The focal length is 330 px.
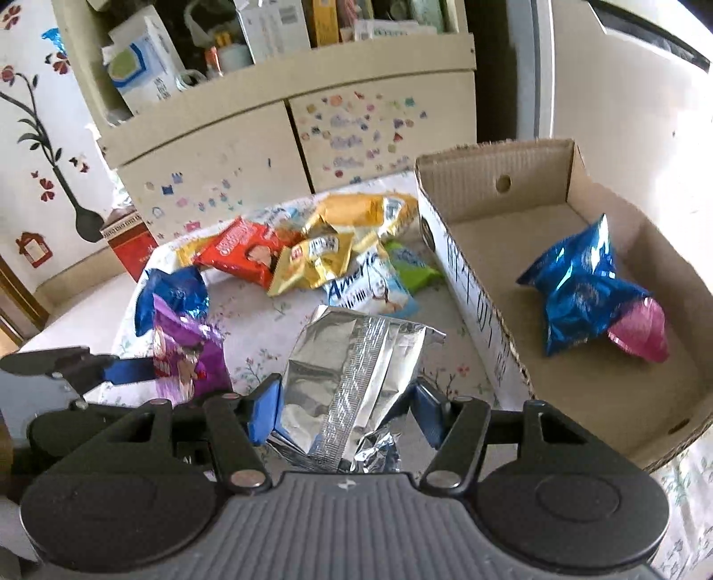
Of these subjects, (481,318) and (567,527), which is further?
(481,318)

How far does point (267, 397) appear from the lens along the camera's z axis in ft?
0.365

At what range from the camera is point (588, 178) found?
0.865 feet

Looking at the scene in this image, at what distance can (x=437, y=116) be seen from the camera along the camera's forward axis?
1.319 feet

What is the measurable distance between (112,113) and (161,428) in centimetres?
49.0

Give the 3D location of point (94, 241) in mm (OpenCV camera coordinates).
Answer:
(-892, -222, 906)

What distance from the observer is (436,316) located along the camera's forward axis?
26.4cm

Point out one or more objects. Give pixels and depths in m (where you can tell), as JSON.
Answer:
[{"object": "green pack", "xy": [410, 268], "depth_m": 0.281}, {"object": "silver foil pack", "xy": [351, 370], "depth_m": 0.132}, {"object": "pink pack", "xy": [642, 326]}, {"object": "cardboard box", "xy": [468, 277], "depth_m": 0.205}, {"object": "blue pack", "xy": [579, 286], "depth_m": 0.175}]

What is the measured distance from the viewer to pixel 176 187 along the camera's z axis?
0.408 metres

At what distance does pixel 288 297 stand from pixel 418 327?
0.198 m

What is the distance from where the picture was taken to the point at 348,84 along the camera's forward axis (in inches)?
14.07

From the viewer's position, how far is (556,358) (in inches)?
8.00

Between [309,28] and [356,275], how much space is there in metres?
0.346

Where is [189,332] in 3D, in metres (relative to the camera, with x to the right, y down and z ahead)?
(-0.094, 0.017, 0.182)

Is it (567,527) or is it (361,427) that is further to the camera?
(361,427)

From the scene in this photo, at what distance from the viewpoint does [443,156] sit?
269 mm

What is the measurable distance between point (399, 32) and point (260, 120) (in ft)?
0.725
